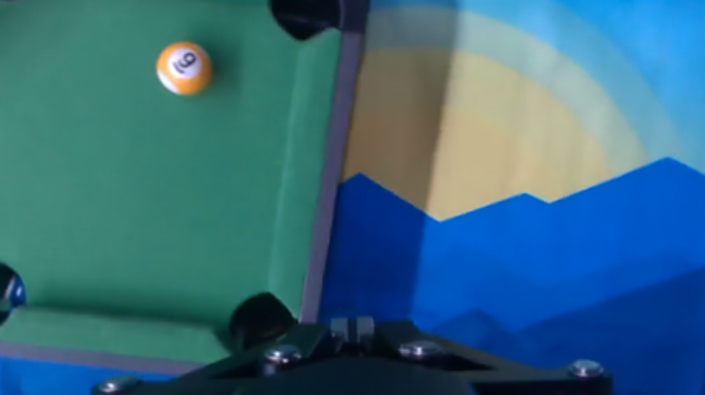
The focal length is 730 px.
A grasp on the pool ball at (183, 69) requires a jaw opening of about 1.0 in.
